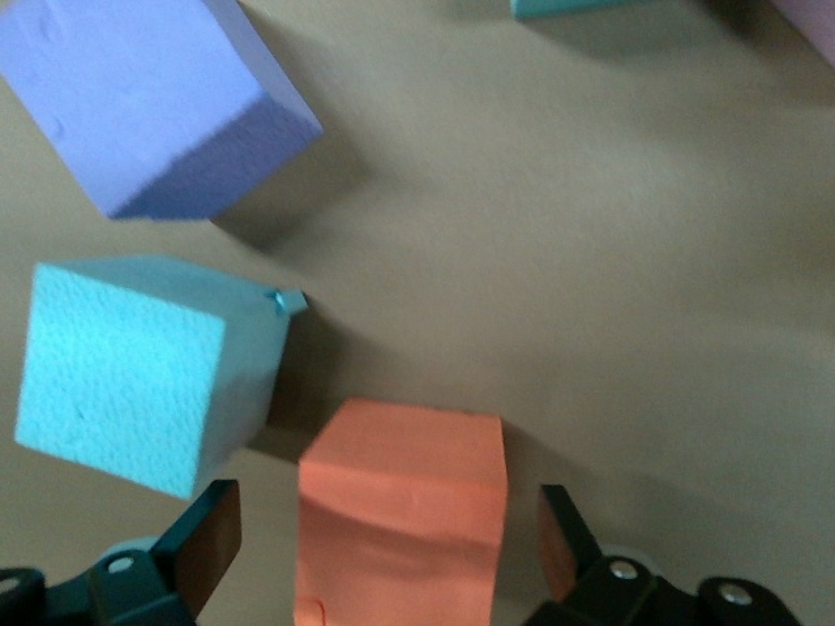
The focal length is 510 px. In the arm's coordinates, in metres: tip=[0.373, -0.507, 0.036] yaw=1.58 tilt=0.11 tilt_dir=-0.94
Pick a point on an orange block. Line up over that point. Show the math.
Orange block: at (405, 483)
Going straight down, the gripper lands at: (389, 509)
Error right in the picture ≈ 0.007 m
Error up in the picture ≈ 0.017 m
Picture right, in the arm's axes = (cos(yaw), sin(yaw)) = (cos(1.58), sin(1.58)) = (-0.009, 1.000)
Picture up, in the arm's axes = (-sin(yaw), cos(yaw)) = (-1.000, -0.009)
Move = error right · picture right + error up · picture up = 0.007 · (-0.009, 1.000) + 0.017 · (-1.000, -0.009) = (-0.017, 0.007) m
Goal = tip + move = (0.373, -0.507) + (-0.017, 0.007) = (0.356, -0.500) m
Length of the move = √((-0.017)² + 0.007²) = 0.018 m
Lined up before moving (within 0.02 m)? 0.018 < 0.02, so yes
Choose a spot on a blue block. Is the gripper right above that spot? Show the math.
Blue block: at (154, 351)
Going straight down, the gripper lands at: (389, 509)
Error right in the picture ≈ -0.064 m
Error up in the picture ≈ 0.056 m
Picture right, in the arm's axes = (cos(yaw), sin(yaw)) = (cos(1.58), sin(1.58)) = (-0.009, 1.000)
Picture up, in the arm's axes = (-sin(yaw), cos(yaw)) = (-1.000, -0.009)
Move = error right · picture right + error up · picture up = -0.064 · (-0.009, 1.000) + 0.056 · (-1.000, -0.009) = (-0.055, -0.065) m
Goal = tip + move = (0.373, -0.507) + (-0.055, -0.065) = (0.318, -0.572) m
Length of the move = √((-0.055)² + (-0.065)²) = 0.085 m
Lined up (within 0.02 m)? 0.085 ≥ 0.02, so no
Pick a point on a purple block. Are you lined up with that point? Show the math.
Purple block: at (161, 98)
Going straight down, the gripper lands at: (389, 509)
Error right in the picture ≈ -0.055 m
Error up in the picture ≈ 0.126 m
Picture right, in the arm's axes = (cos(yaw), sin(yaw)) = (cos(1.58), sin(1.58)) = (-0.009, 1.000)
Picture up, in the arm's axes = (-sin(yaw), cos(yaw)) = (-1.000, -0.009)
Move = error right · picture right + error up · picture up = -0.055 · (-0.009, 1.000) + 0.126 · (-1.000, -0.009) = (-0.126, -0.056) m
Goal = tip + move = (0.373, -0.507) + (-0.126, -0.056) = (0.247, -0.563) m
Length of the move = √((-0.126)² + (-0.056)²) = 0.138 m
Lined up (within 0.02 m)? 0.138 ≥ 0.02, so no
